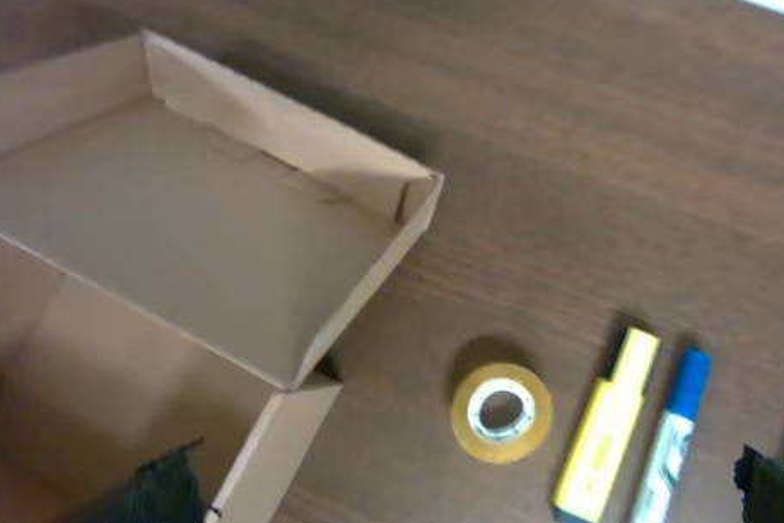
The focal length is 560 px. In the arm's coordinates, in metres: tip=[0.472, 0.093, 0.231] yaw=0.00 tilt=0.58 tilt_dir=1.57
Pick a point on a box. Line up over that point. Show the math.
Box: at (178, 224)
Going straight down, the gripper lands at: (476, 402)
Error right in the picture ≈ -0.149 m
Error up in the picture ≈ 0.089 m
Picture right, in the arm's axes = (cos(yaw), sin(yaw)) = (cos(0.00), sin(0.00)) = (1.000, 0.000)
Picture up, in the arm's axes = (-sin(yaw), cos(yaw)) = (0.000, 1.000)
Move = error right · picture right + error up · picture up = -0.149 · (1.000, 0.000) + 0.089 · (0.000, 1.000) = (-0.149, 0.089) m
New position = tip + move = (0.472, 0.093) + (-0.149, 0.089) = (0.323, 0.182) m
Length of the move = √((-0.149)² + 0.089²) = 0.174 m
Lined up before moving (within 0.02 m)? 0.174 ≥ 0.02, so no
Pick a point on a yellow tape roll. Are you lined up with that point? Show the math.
Yellow tape roll: at (504, 443)
Going straight down, the gripper lands at: (476, 402)
Error right in the picture ≈ 0.016 m
Error up in the picture ≈ -0.022 m
Picture right, in the arm's axes = (cos(yaw), sin(yaw)) = (cos(0.00), sin(0.00)) = (1.000, 0.000)
Picture up, in the arm's axes = (-sin(yaw), cos(yaw)) = (0.000, 1.000)
Move = error right · picture right + error up · picture up = 0.016 · (1.000, 0.000) + (-0.022) · (0.000, 1.000) = (0.016, -0.022) m
New position = tip + move = (0.472, 0.093) + (0.016, -0.022) = (0.488, 0.071) m
Length of the move = √(0.016² + (-0.022)²) = 0.027 m
Lined up (within 0.02 m)? 0.027 ≥ 0.02, so no
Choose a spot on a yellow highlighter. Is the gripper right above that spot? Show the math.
Yellow highlighter: at (614, 407)
Going straight down, the gripper lands at: (476, 402)
Error right in the picture ≈ 0.077 m
Error up in the picture ≈ -0.003 m
Picture right, in the arm's axes = (cos(yaw), sin(yaw)) = (cos(0.00), sin(0.00)) = (1.000, 0.000)
Picture up, in the arm's axes = (-sin(yaw), cos(yaw)) = (0.000, 1.000)
Move = error right · picture right + error up · picture up = 0.077 · (1.000, 0.000) + (-0.003) · (0.000, 1.000) = (0.077, -0.003) m
New position = tip + move = (0.472, 0.093) + (0.077, -0.003) = (0.549, 0.090) m
Length of the move = √(0.077² + (-0.003)²) = 0.077 m
Lined up (within 0.02 m)? 0.077 ≥ 0.02, so no
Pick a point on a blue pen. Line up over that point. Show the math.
Blue pen: at (678, 417)
Going straight down, the gripper lands at: (476, 402)
Error right in the picture ≈ 0.114 m
Error up in the picture ≈ -0.008 m
Picture right, in the arm's axes = (cos(yaw), sin(yaw)) = (cos(0.00), sin(0.00)) = (1.000, 0.000)
Picture up, in the arm's axes = (-sin(yaw), cos(yaw)) = (0.000, 1.000)
Move = error right · picture right + error up · picture up = 0.114 · (1.000, 0.000) + (-0.008) · (0.000, 1.000) = (0.114, -0.008) m
New position = tip + move = (0.472, 0.093) + (0.114, -0.008) = (0.586, 0.085) m
Length of the move = √(0.114² + (-0.008)²) = 0.114 m
Lined up before moving (within 0.02 m)? 0.114 ≥ 0.02, so no
